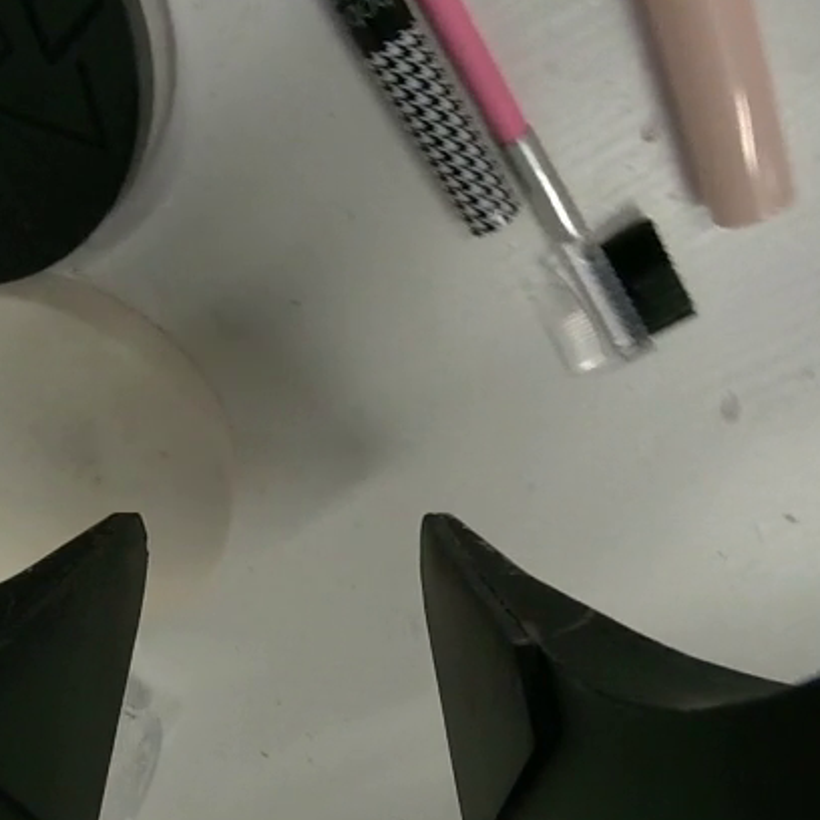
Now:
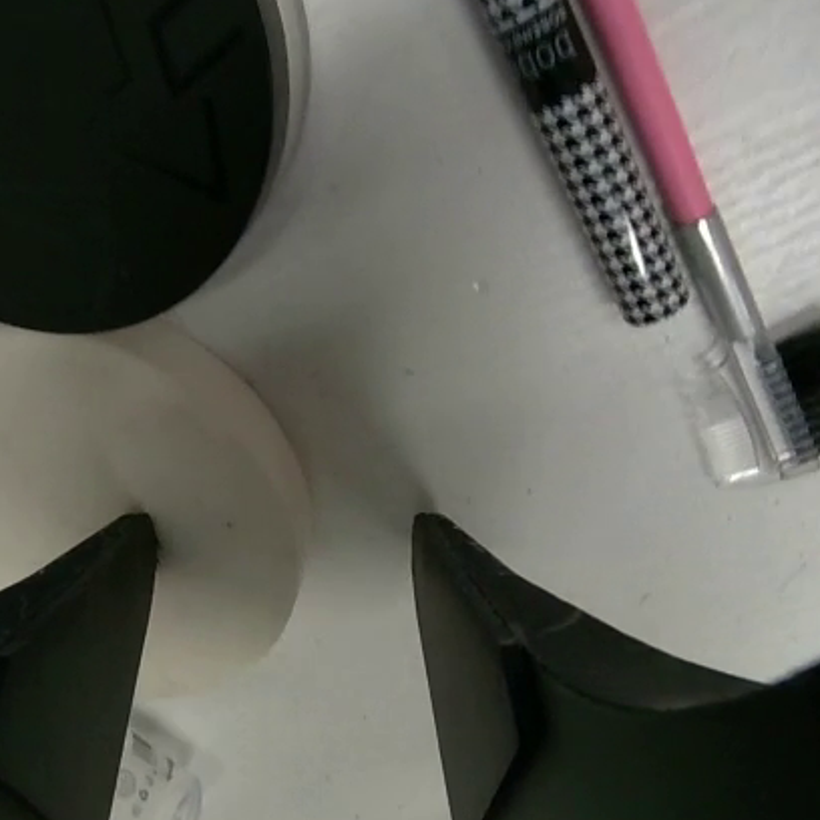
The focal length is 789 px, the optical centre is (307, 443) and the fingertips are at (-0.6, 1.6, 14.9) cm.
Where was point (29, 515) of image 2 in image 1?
out of view
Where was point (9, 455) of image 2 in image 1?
out of view
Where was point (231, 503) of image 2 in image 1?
[155, 437]
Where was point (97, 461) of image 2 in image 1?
[34, 416]
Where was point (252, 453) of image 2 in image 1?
[168, 388]
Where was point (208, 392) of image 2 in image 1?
[123, 337]
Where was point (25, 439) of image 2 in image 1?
out of view
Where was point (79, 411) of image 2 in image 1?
[7, 366]
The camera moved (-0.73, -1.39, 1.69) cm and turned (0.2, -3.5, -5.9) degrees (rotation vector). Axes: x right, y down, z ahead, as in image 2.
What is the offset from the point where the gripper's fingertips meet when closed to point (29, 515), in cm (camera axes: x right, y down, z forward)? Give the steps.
Same point in image 1: out of view, so can't triangulate
Depth ≈ 15.0 cm
Right of the camera = (x - centre x) · depth / focal length = (29 - 307) · 15.0 / 789 = -5.3 cm
Down from the camera = (y - centre y) · depth / focal length = (515 - 443) · 15.0 / 789 = 1.4 cm
From the fingertips = (right, down, depth) - fingertips = (-5.3, 1.4, 15.0) - (-0.6, 1.6, 14.9) = (-4.7, -0.2, 0.1) cm
Is that point where the fingertips would close? maybe
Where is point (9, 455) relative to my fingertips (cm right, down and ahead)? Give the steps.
Same point in image 1: out of view, so can't triangulate
Depth ≈ 14.4 cm
Right of the camera = (x - centre x) · depth / focal length = (9 - 307) · 14.4 / 789 = -5.4 cm
Down from the camera = (y - centre y) · depth / focal length = (455 - 443) · 14.4 / 789 = 0.2 cm
From the fingertips = (right, down, depth) - fingertips = (-5.4, 0.2, 14.4) - (-0.6, 1.6, 14.9) = (-4.8, -1.4, -0.5) cm
Is that point where the fingertips would close? maybe
